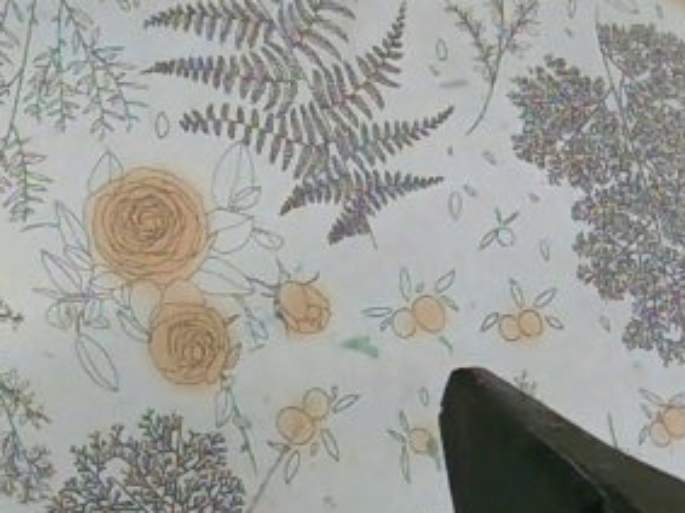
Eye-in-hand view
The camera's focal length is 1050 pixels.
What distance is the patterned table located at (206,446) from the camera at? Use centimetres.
The patterned table located at (206,446) appears at a camera distance of 32.5 cm.
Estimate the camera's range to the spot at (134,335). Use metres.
The camera sees the spot at (134,335) at a depth of 0.328 m.
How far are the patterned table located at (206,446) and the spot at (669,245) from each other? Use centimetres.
The Euclidean distance from the patterned table located at (206,446) to the spot at (669,245) measures 18.6 cm.
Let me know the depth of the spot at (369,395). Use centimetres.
The spot at (369,395) lies at roughly 34.6 cm from the camera.
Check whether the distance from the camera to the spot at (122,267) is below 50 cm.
yes
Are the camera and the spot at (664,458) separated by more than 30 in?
no
